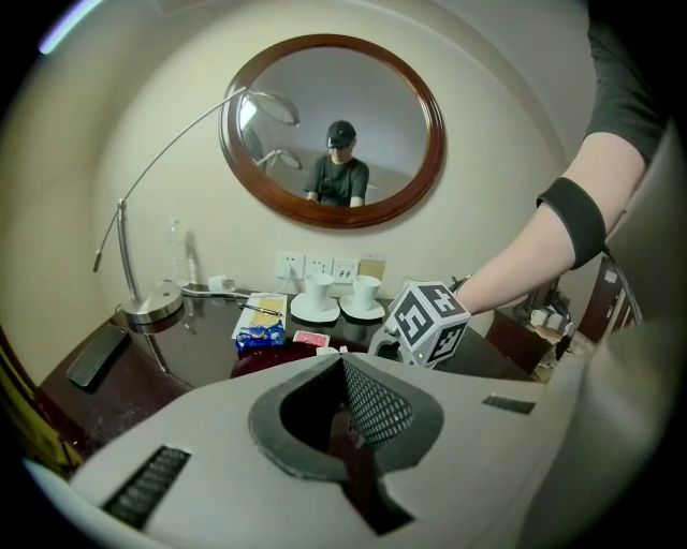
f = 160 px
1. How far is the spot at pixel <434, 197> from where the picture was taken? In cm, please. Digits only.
55.6
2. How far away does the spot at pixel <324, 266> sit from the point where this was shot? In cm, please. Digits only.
54.9
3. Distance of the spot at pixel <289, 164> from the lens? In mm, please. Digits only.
422
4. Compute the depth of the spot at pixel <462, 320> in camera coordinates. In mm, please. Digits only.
156
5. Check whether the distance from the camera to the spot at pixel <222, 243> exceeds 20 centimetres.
Yes.
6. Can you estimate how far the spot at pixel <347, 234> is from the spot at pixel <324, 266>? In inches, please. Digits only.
5.2
